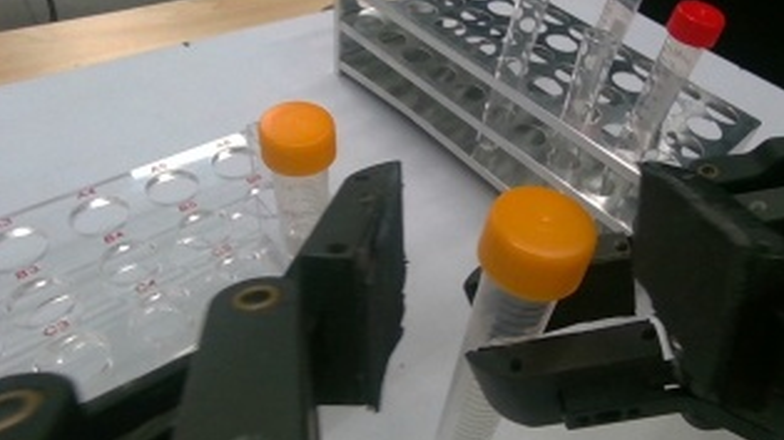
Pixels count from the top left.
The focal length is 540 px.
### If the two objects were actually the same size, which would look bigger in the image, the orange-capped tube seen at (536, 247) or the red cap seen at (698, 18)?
The orange-capped tube.

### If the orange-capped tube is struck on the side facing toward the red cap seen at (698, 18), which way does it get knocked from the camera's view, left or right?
Left.

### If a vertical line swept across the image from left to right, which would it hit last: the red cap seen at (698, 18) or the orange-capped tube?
The red cap.

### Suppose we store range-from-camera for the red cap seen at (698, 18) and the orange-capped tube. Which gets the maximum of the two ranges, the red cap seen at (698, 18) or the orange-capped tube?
The red cap.

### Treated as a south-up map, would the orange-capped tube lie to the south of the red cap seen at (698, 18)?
No.

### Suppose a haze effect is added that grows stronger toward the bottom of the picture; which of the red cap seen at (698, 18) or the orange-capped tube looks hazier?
The orange-capped tube.

